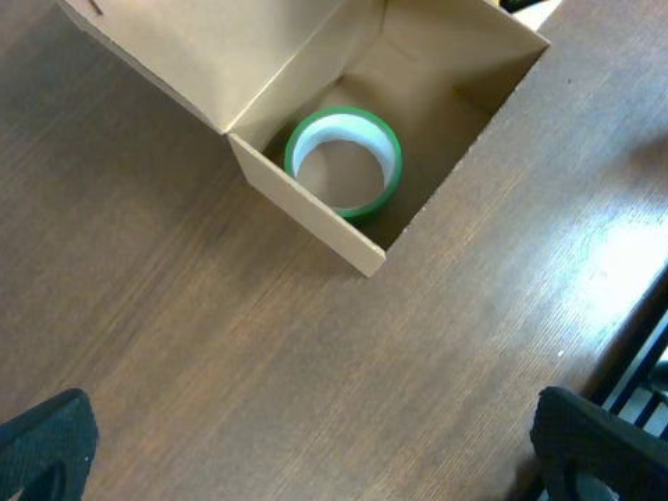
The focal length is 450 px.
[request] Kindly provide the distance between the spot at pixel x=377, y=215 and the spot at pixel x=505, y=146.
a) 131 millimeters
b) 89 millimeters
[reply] a
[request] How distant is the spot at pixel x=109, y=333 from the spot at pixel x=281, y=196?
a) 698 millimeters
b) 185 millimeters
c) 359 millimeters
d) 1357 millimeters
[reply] b
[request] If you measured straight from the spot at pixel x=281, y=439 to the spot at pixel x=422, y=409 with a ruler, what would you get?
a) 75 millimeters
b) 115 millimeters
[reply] b
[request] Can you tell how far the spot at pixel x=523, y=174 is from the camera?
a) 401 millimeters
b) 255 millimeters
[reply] a
